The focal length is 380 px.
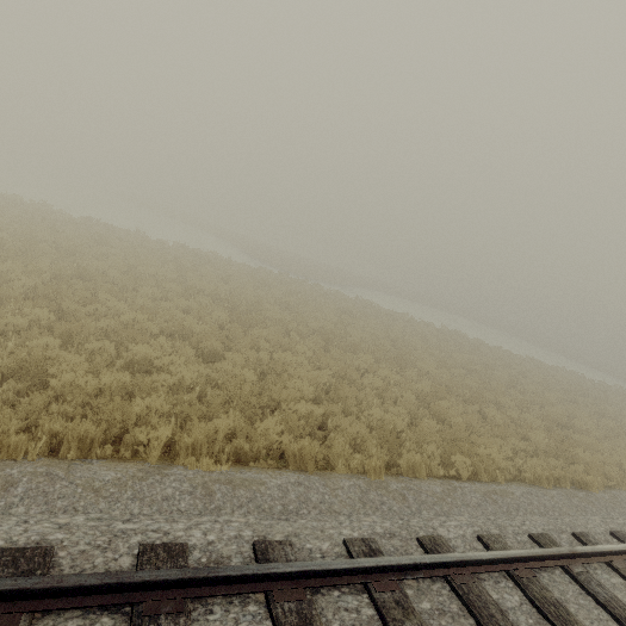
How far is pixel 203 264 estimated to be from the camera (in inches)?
864

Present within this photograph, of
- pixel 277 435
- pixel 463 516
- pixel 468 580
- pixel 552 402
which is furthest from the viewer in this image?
pixel 552 402

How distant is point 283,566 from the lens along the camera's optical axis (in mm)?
3476

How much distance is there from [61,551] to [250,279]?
18582 millimetres

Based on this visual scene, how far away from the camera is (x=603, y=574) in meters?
5.30

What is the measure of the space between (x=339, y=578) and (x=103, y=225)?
2487cm

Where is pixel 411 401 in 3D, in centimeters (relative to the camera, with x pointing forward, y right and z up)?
(1032, 271, -243)

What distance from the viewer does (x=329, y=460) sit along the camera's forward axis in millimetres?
6809

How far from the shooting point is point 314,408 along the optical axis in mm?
7966

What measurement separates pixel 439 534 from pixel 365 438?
2.86 meters

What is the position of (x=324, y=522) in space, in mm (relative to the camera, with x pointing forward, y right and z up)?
(4595, 150, -2558)

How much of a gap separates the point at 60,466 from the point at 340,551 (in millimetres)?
3322

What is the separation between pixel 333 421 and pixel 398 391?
14.1 feet

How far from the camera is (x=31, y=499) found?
12.5 feet

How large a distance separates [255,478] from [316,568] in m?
1.83

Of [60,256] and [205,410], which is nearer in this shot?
[205,410]

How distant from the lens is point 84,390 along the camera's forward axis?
20.0 ft

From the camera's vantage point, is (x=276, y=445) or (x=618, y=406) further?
(x=618, y=406)

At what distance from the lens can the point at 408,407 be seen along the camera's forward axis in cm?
1022

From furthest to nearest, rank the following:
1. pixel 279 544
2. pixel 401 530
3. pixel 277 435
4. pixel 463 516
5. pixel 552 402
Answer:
1. pixel 552 402
2. pixel 277 435
3. pixel 463 516
4. pixel 401 530
5. pixel 279 544

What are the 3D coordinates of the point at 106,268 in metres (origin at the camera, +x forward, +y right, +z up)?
(14.04, -7.47, 1.57)

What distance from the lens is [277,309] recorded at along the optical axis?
16.7 metres

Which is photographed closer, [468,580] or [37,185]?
[468,580]
